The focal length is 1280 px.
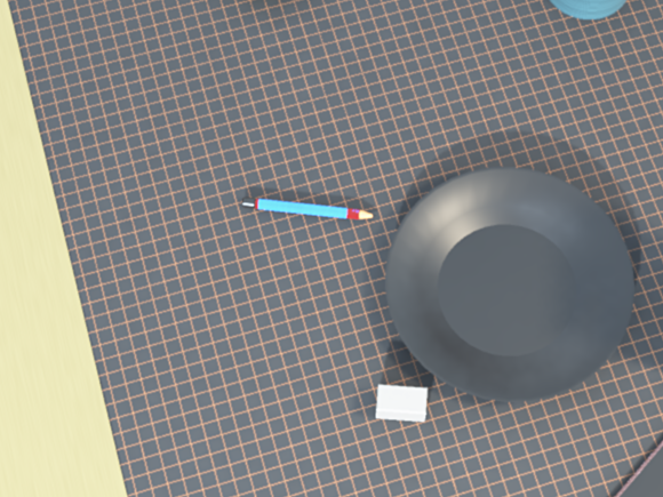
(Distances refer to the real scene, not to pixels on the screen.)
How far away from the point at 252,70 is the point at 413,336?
0.898ft

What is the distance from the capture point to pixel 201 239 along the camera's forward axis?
102.1 cm

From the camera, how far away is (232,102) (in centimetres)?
106.4

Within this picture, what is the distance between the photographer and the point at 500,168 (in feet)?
3.312

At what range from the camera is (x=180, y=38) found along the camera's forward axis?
108.7 centimetres

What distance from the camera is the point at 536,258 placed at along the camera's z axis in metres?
1.003

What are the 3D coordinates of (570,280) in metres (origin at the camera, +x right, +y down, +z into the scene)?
(0.188, 0.025, 0.996)

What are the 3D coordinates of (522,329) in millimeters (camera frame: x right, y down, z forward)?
(148, 63, 983)

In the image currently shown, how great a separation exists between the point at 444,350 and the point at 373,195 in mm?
144

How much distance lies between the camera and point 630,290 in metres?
0.970

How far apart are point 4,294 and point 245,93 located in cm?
78.9

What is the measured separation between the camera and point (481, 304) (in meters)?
0.991

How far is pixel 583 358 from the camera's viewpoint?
0.959 metres
